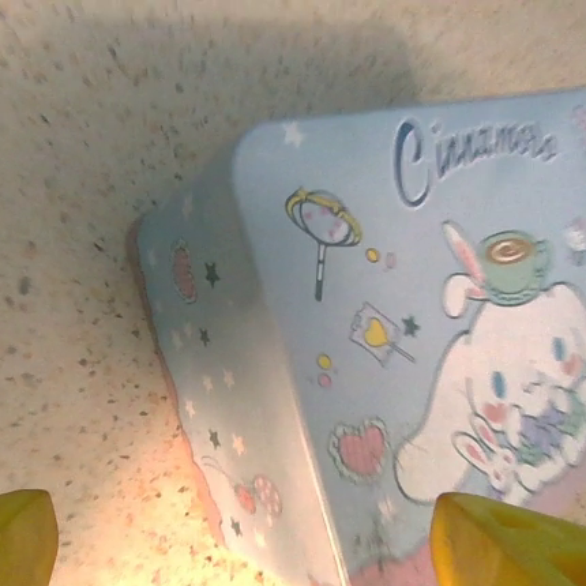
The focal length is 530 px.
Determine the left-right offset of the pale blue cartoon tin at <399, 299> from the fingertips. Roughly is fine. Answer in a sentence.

The side offset from the fingertips to the pale blue cartoon tin at <399, 299> works out to 4 centimeters to the right.

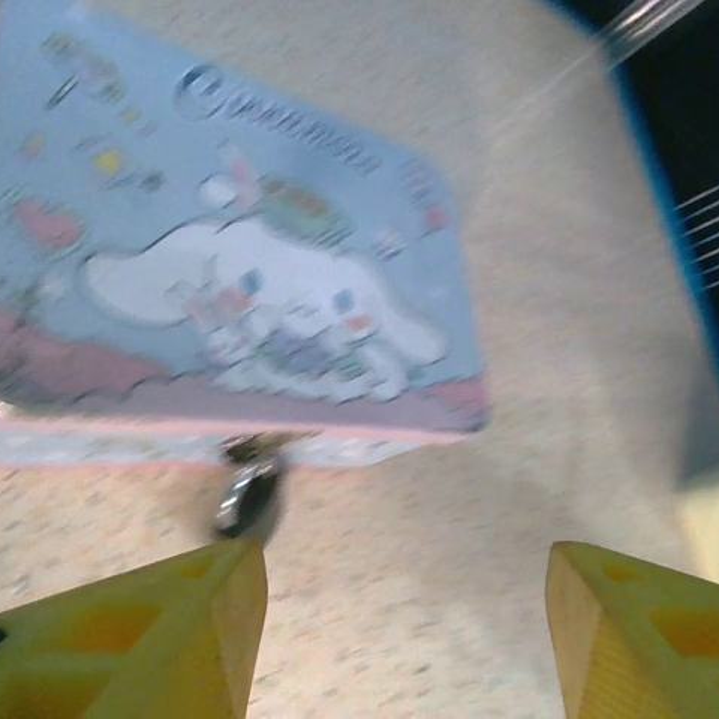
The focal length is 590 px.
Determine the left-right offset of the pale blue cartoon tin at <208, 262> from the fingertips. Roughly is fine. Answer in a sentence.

The side offset from the fingertips to the pale blue cartoon tin at <208, 262> works out to 6 centimeters to the left.

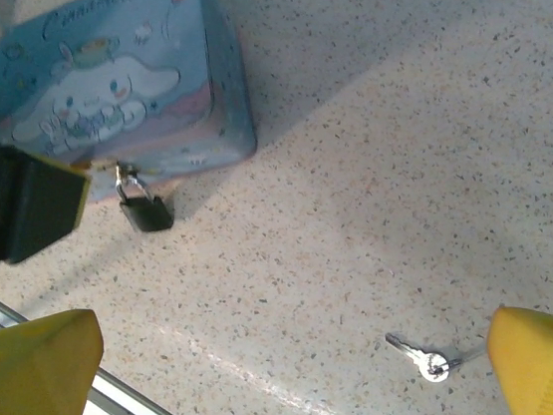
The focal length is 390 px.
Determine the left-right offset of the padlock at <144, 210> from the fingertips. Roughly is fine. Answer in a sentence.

The side offset from the fingertips to the padlock at <144, 210> works out to 10 centimeters to the left.

